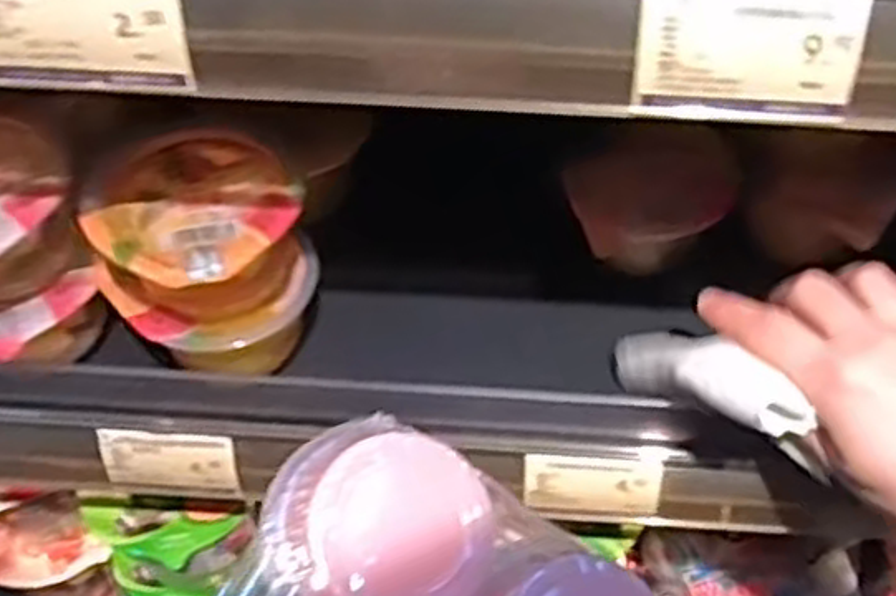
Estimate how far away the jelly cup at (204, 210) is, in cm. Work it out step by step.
Edge pixels: (78, 222), (301, 222)
Actual span ≈ 9.7 cm
Span in the image = 301 − 78 = 223 px
Focal length ≈ 1090 px
Depth = focal length × actual span / span in the image = 1090 × 9.7 / 223 = 47.4 cm
